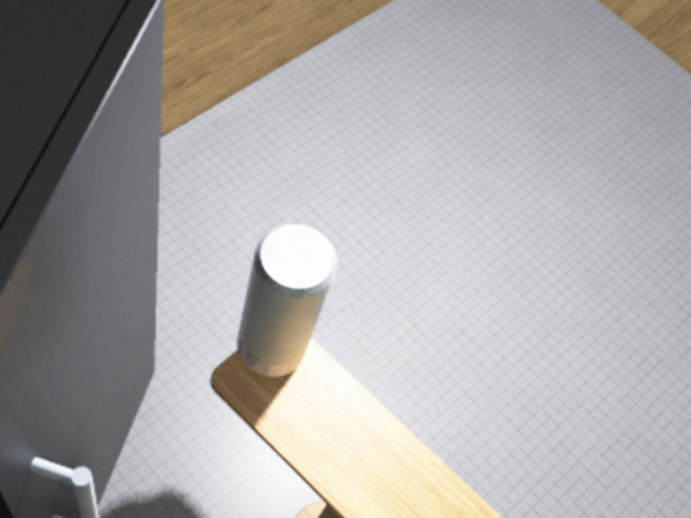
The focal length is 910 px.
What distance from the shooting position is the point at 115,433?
0.753m

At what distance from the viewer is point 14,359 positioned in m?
0.404

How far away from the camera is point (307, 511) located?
32.27 inches

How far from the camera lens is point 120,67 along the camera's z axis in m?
0.429

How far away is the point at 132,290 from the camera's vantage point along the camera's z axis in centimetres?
62.8

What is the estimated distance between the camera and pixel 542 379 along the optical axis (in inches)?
37.31

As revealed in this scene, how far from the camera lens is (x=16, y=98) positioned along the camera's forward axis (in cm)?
40.8

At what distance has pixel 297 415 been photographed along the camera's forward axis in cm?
65.8
